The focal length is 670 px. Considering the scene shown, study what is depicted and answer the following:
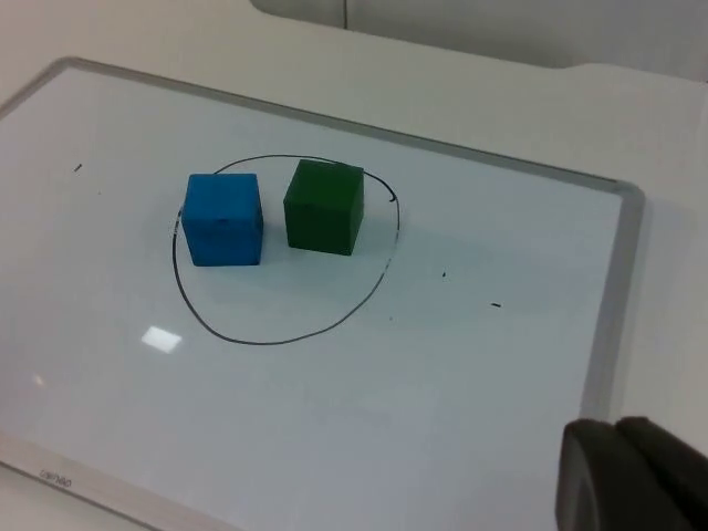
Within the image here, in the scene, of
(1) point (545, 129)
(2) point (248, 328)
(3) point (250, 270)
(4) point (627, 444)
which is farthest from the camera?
(1) point (545, 129)

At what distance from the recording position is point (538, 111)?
63.7 cm

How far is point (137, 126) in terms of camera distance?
0.627 meters

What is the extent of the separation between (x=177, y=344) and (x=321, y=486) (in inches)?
5.68

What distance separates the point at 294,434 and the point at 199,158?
28.9 cm

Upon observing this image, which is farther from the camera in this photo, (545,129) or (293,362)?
(545,129)

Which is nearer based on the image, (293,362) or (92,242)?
(293,362)

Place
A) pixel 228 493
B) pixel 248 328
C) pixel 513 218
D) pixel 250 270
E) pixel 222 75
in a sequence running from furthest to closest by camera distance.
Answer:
1. pixel 222 75
2. pixel 513 218
3. pixel 250 270
4. pixel 248 328
5. pixel 228 493

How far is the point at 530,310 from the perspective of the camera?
1.554 feet

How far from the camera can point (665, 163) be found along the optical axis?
22.97 inches

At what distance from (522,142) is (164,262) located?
32.9 centimetres

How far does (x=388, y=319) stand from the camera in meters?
0.470

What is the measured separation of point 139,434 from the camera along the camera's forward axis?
1.359 feet

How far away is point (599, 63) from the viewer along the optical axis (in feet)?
2.280

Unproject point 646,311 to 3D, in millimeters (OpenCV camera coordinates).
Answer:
(205, 19, 475)

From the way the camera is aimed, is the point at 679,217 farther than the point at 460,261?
Yes

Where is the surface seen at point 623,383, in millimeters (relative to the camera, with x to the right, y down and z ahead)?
(174, 63, 436)

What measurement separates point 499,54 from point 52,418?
1.925 ft

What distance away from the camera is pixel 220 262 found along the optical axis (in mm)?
496

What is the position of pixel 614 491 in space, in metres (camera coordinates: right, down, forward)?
(0.035, 0.028, 0.091)

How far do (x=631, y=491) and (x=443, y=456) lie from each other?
1.046 ft

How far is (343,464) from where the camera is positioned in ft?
1.304

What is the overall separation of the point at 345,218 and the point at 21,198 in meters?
0.283
